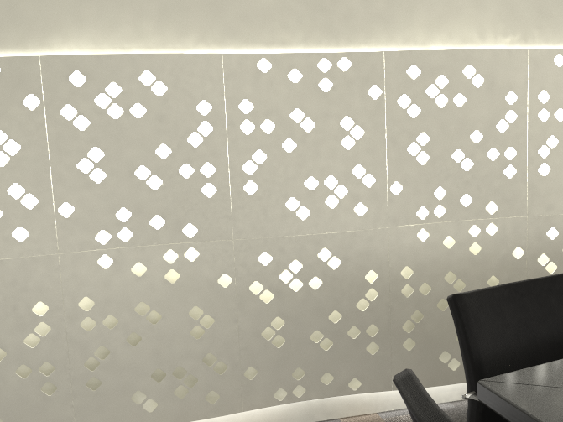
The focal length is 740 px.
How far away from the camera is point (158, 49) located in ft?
8.59

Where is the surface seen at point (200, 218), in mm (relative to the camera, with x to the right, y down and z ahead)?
(-288, 28, 2656)

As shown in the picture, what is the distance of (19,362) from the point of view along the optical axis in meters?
2.55

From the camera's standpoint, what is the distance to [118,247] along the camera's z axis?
2613 millimetres

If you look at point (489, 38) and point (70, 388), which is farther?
point (489, 38)

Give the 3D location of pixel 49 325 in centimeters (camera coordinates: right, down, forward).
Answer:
(-79, 39, 256)

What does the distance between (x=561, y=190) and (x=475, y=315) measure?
149 cm

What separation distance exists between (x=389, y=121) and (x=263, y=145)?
49 cm

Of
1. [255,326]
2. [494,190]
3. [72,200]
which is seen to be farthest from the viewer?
[494,190]

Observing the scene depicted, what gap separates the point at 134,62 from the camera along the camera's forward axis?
8.29 ft

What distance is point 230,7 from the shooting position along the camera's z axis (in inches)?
105

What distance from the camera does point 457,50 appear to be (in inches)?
110

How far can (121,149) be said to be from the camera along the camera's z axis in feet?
8.41

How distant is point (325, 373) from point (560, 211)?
115 centimetres

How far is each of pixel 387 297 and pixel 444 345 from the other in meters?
0.32

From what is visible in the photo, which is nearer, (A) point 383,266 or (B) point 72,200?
(B) point 72,200

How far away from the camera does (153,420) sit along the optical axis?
2.66 m

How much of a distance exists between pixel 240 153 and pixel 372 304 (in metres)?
0.77

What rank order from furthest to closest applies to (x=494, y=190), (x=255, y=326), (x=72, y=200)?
(x=494, y=190), (x=255, y=326), (x=72, y=200)

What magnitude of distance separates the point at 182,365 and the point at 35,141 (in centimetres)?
92

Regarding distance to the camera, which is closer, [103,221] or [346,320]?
[103,221]

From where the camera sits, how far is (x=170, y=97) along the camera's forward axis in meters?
2.57

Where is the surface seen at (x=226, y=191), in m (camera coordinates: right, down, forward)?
(-0.19, -0.07, 2.66)
